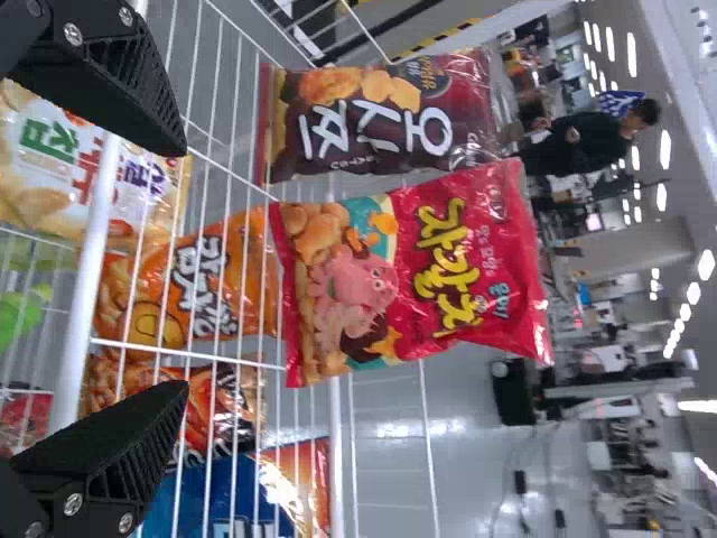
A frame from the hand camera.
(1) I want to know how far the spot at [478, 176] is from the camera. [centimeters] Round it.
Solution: 38 centimeters.
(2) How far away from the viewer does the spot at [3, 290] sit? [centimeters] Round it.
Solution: 47 centimeters.
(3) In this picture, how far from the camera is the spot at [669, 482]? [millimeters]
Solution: 5188 millimeters.
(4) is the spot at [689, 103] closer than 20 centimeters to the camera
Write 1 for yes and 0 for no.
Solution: 0
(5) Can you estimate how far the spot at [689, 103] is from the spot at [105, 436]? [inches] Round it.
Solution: 17 inches.
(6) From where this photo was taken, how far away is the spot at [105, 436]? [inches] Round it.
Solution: 4 inches.
